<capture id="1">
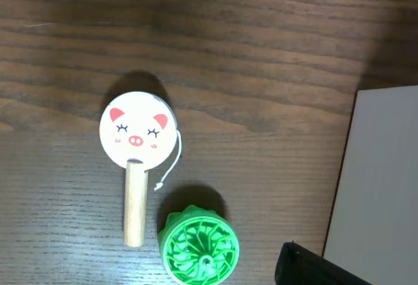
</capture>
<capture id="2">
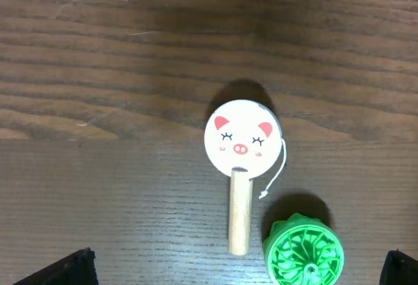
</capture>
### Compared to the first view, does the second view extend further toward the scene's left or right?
left

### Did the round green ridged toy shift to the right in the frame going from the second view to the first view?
no

